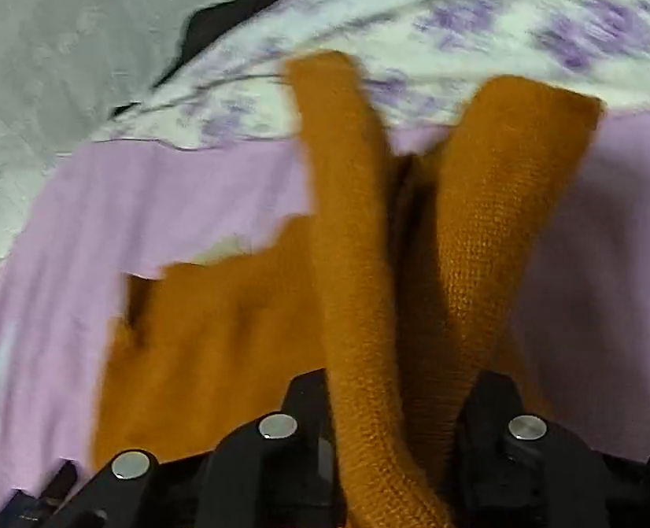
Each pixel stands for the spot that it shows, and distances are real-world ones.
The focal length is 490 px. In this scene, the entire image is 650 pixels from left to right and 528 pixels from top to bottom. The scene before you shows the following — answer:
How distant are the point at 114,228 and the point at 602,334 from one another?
43.3 cm

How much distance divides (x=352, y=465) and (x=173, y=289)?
243 mm

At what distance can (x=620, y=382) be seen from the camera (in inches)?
5.02

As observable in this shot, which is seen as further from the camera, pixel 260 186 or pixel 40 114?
pixel 40 114

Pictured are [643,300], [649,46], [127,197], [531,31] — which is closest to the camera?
[643,300]

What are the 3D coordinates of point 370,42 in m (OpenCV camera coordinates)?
(0.028, -0.150, 0.306)

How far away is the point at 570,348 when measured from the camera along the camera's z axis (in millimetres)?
144

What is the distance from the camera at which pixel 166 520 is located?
73 millimetres

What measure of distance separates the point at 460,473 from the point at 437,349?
0.03 metres

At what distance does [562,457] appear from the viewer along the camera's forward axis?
2.70 inches

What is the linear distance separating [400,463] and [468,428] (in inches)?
0.65

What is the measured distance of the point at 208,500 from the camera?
0.218ft

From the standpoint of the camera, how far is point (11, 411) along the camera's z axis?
1.371 ft

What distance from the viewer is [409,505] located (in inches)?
2.70

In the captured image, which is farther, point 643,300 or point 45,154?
point 45,154

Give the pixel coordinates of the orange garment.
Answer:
(384,245)

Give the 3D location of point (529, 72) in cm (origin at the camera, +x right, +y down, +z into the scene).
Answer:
(10.1, -9.6, 21.5)

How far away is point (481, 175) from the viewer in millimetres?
107
